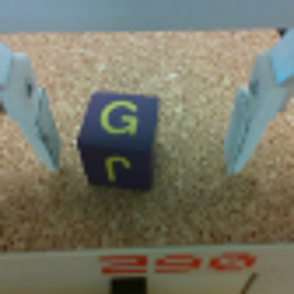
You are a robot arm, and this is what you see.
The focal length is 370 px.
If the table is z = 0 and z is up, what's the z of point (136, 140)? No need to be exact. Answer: 4 centimetres
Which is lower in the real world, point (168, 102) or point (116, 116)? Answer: Point (168, 102)
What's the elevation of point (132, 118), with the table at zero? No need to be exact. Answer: 4 centimetres
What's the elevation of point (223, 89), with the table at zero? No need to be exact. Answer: 0 centimetres
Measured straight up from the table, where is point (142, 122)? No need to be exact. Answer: 4 centimetres
